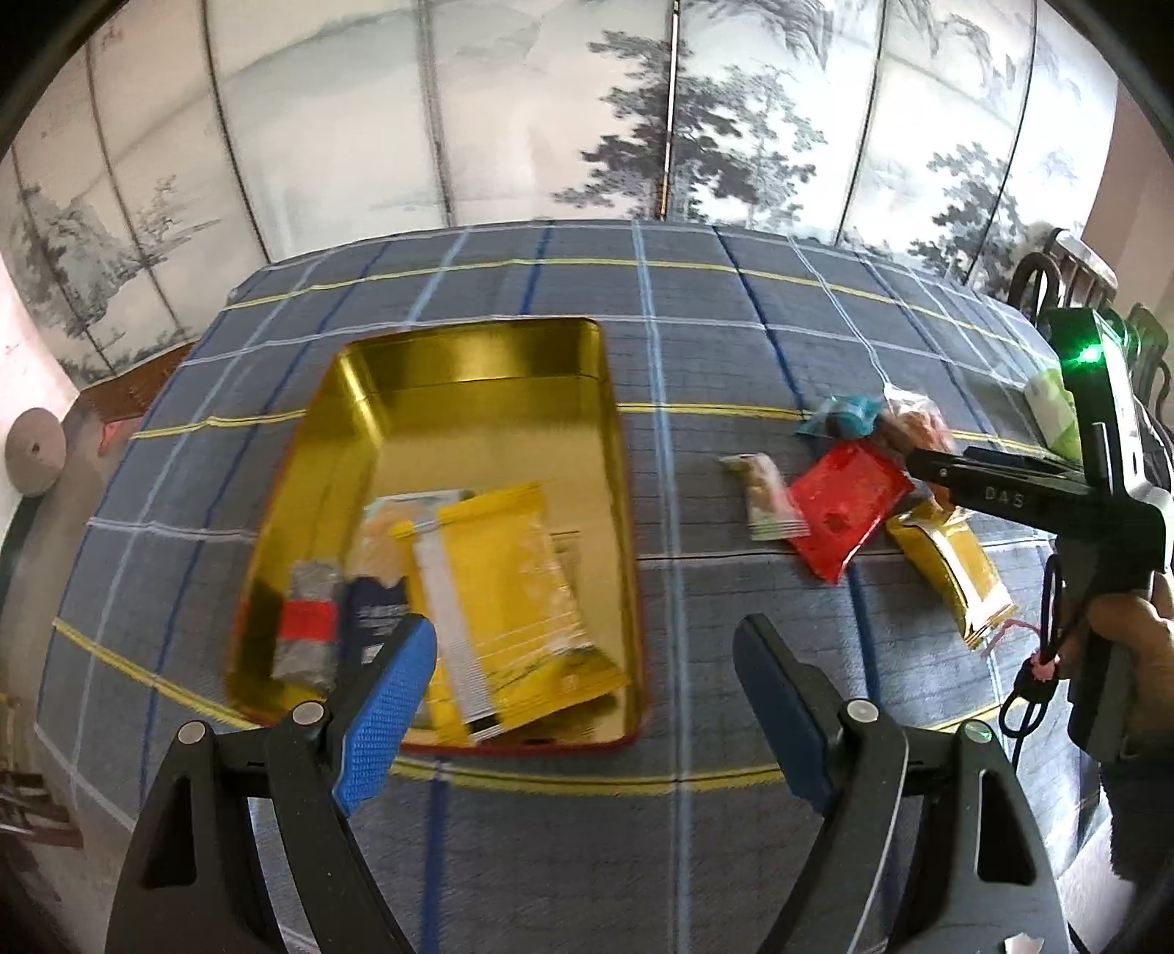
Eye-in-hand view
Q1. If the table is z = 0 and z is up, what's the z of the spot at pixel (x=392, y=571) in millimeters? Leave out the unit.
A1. 18

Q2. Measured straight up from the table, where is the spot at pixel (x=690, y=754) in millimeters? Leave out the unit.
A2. 0

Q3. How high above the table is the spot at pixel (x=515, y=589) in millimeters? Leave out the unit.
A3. 42

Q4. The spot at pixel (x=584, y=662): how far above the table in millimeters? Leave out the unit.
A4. 37

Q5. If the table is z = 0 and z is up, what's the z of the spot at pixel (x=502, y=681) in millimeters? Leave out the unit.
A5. 39

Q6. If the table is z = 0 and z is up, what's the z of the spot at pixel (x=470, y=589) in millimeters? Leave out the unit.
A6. 43

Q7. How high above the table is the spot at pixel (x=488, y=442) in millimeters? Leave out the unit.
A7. 0

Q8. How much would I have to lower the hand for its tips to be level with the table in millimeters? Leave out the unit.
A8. 74

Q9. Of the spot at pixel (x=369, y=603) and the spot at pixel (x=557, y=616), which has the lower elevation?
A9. spot at pixel (x=369, y=603)

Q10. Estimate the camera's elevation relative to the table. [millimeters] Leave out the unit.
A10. 201

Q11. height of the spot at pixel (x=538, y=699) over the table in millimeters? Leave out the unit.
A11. 36

